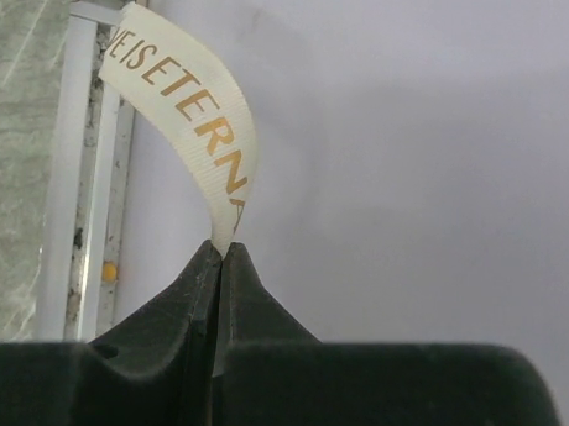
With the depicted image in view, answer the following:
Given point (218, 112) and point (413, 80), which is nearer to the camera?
point (218, 112)

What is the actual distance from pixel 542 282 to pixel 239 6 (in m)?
0.184

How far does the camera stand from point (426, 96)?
0.153m

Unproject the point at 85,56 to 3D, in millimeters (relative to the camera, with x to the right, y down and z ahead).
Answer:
(-117, -92, 303)

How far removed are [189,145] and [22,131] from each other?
17.8 centimetres

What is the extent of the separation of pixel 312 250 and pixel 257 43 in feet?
0.321

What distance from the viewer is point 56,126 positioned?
0.280 m

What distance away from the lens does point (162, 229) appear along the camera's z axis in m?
0.292

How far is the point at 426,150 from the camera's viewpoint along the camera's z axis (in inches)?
5.99

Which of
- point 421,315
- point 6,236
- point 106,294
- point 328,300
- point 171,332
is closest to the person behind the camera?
point 171,332

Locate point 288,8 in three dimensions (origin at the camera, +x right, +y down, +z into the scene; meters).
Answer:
(0.002, -0.083, 0.213)

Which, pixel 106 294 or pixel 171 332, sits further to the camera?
pixel 106 294

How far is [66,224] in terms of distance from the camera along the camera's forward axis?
296mm

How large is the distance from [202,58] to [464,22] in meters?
0.071

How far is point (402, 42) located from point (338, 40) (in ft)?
0.100

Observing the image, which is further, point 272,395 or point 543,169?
point 543,169

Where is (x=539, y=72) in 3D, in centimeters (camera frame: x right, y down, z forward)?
(5.9, -3.3, 12.7)

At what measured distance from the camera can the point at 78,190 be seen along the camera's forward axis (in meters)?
0.304

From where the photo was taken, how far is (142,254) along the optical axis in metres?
0.309

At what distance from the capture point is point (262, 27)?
0.743 ft

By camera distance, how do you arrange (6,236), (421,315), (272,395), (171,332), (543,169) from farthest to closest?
1. (6,236)
2. (421,315)
3. (543,169)
4. (171,332)
5. (272,395)

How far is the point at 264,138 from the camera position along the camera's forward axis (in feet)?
0.719

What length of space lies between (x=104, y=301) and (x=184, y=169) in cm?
10.4
